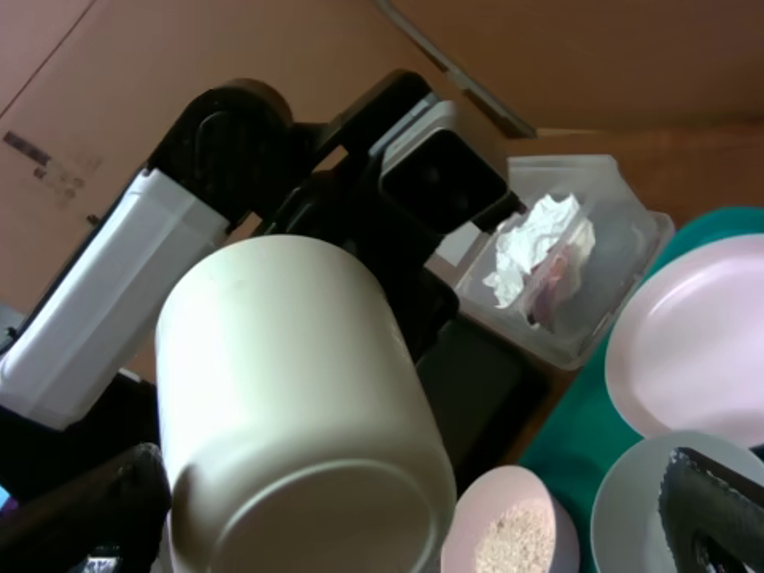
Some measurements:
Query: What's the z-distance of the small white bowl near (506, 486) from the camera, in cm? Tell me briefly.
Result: It's roughly 44.3 cm from the lens.
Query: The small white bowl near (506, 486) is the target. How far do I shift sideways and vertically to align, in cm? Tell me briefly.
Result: 7.9 cm right and 27.1 cm down, roughly.
